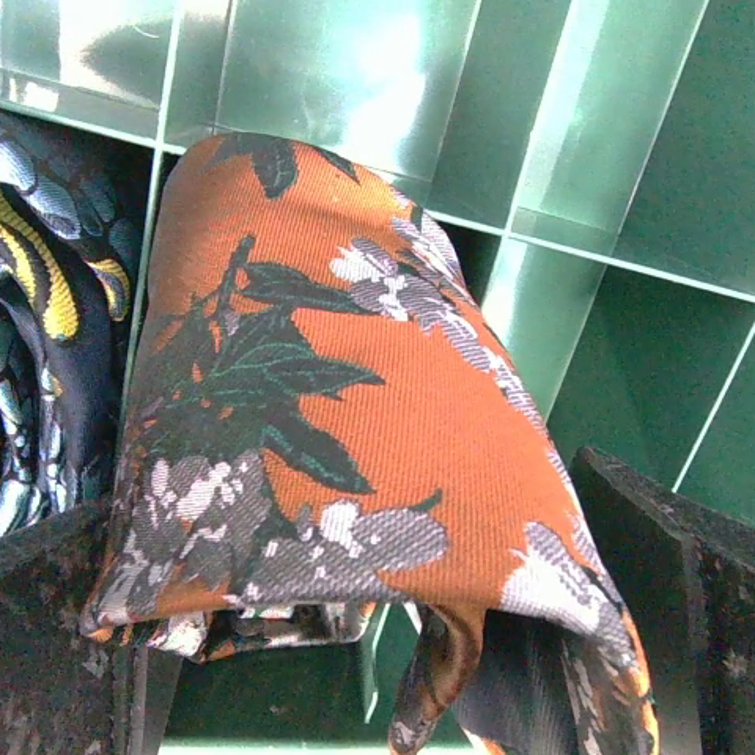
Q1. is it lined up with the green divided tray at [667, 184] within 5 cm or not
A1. No.

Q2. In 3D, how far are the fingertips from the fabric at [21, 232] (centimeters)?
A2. ~9.0 cm.

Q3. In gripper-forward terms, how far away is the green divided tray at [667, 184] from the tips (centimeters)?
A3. ~6.6 cm.

